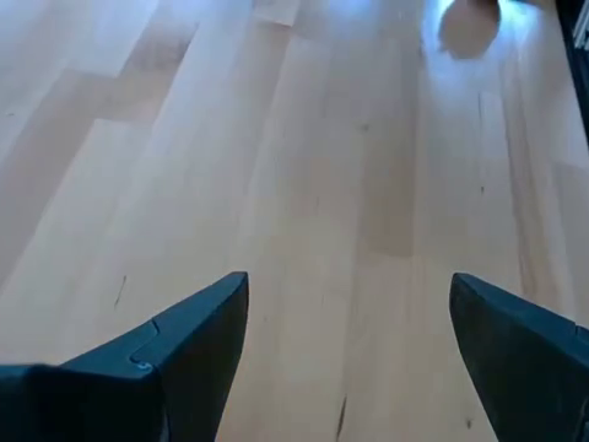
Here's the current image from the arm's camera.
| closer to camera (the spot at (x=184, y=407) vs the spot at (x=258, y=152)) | the spot at (x=184, y=407) |
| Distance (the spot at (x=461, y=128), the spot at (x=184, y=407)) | 38.8 cm |
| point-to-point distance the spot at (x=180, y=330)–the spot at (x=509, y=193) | 36.3 cm |
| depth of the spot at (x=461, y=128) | 38.7 cm |
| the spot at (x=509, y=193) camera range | 35.7 cm |
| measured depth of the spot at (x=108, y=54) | 38.2 cm |
